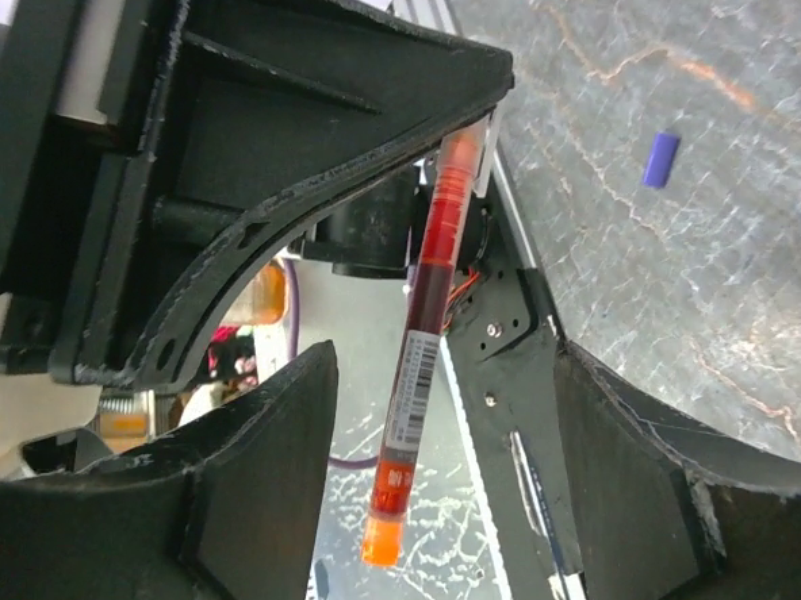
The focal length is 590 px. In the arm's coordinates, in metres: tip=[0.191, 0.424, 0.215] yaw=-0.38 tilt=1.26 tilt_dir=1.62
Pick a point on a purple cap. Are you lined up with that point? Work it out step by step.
Purple cap: pixel (667, 139)
Going straight down, the gripper lands at: (445, 352)
Offset right in the image ~ -0.053 m (as if seen from straight overhead; perspective puts the point's pixel right of the landing spot)
Offset up in the image ~ 0.127 m
Image right, in the arm's axes = (cos(yaw), sin(yaw)) = (cos(-0.38), sin(-0.38)) = (0.929, -0.371)
Image up, in the arm's axes = (-sin(yaw), cos(yaw)) = (0.371, 0.929)
Move = offset right * image right + offset up * image up = -0.053 * (0.929, -0.371) + 0.127 * (0.371, 0.929) = (-0.002, 0.138) m
New position = tip + move = (0.191, 0.424) + (-0.002, 0.138) = (0.189, 0.562) m
Length of the move = sqrt((-0.002)**2 + 0.138**2) = 0.138 m
Lined up (within 0.02 m)? 0.138 >= 0.02, so no
